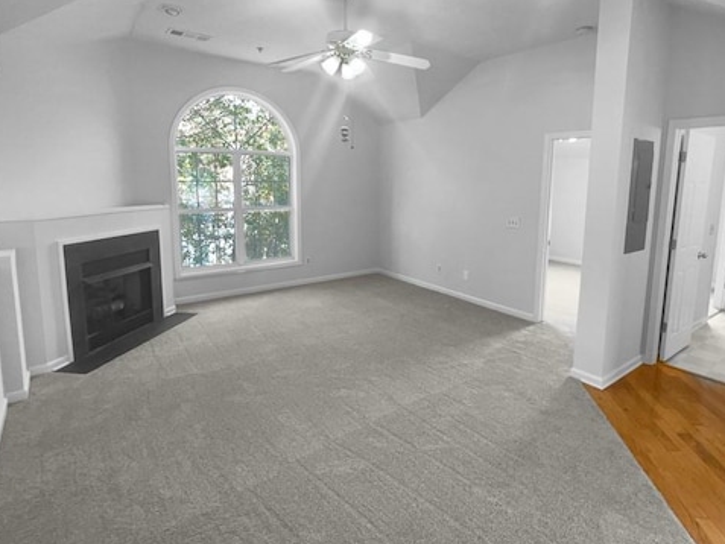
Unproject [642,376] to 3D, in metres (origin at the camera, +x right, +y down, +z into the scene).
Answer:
(2.29, 0.85, 3.76)

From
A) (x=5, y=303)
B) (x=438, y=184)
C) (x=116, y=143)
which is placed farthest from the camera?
(x=438, y=184)

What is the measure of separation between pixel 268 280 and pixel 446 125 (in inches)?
123

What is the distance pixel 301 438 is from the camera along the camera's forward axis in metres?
2.95

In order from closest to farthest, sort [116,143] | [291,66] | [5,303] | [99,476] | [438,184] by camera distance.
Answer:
[99,476] → [5,303] → [291,66] → [116,143] → [438,184]

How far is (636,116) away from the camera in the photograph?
332cm

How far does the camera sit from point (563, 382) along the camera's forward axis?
3625mm

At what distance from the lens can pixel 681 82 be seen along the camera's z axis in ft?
11.6

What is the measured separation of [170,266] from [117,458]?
316cm

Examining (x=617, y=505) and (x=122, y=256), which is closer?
(x=617, y=505)

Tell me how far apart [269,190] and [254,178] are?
265 mm

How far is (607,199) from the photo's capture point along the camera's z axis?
336 cm

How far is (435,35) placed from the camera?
4622 millimetres

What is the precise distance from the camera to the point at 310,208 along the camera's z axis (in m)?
6.91

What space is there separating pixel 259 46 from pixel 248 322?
9.81 ft

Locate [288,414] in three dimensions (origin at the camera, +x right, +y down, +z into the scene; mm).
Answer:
(-480, 940, 3249)

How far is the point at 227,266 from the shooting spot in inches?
255

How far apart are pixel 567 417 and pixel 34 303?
4.02m

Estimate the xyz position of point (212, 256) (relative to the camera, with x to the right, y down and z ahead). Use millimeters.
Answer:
(-1909, -205, 6411)

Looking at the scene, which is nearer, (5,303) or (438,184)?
(5,303)

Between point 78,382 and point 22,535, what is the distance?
1772mm

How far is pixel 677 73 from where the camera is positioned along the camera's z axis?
3.55m

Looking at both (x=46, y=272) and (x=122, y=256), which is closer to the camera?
(x=46, y=272)
